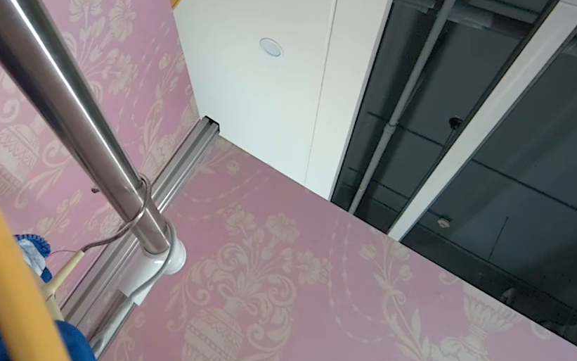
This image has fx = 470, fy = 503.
Out of the point at (x=83, y=8) and the point at (x=186, y=312), which is closer in?
A) the point at (x=83, y=8)
B) the point at (x=186, y=312)
=> A) the point at (x=83, y=8)
Out of the point at (x=157, y=126) and the point at (x=355, y=2), which is closer in?
A) the point at (x=157, y=126)
B) the point at (x=355, y=2)
=> A) the point at (x=157, y=126)
Report the depth value at the point at (x=197, y=236).
A) 53.0 cm
B) 159.2 cm
C) 76.4 cm
D) 110.3 cm
=> C) 76.4 cm
Say the depth of the point at (x=177, y=170).
A) 169.4 cm
B) 77.5 cm
=> B) 77.5 cm
depth of the point at (x=361, y=309)
A) 74.6 cm
B) 116.5 cm
C) 182.0 cm
D) 47.7 cm
=> A) 74.6 cm
Distance from the point at (x=361, y=309) to the point at (x=177, y=170)?
A) 311.3 cm
B) 147.9 cm
C) 70.3 cm
D) 33.4 cm
=> D) 33.4 cm
